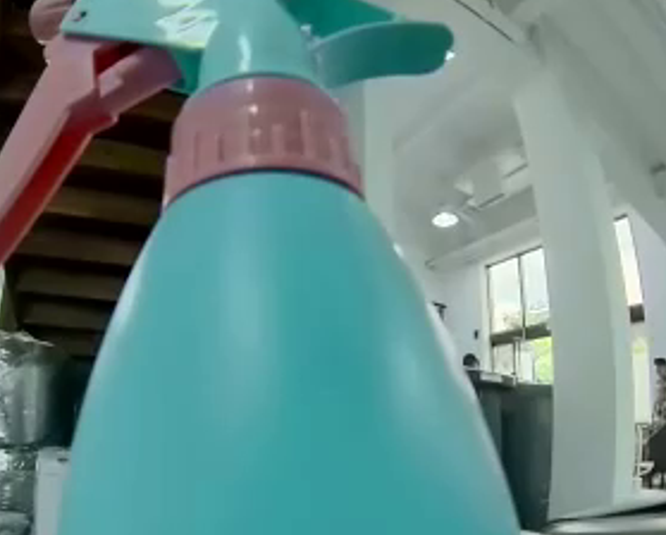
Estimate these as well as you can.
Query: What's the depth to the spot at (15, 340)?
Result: roughly 105.4 centimetres
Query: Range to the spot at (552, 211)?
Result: roughly 136.4 centimetres
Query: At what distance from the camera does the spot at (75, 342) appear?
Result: roughly 202.9 centimetres
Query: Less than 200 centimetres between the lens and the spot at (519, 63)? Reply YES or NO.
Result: YES
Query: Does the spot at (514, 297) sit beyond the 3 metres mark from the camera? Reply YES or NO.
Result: YES
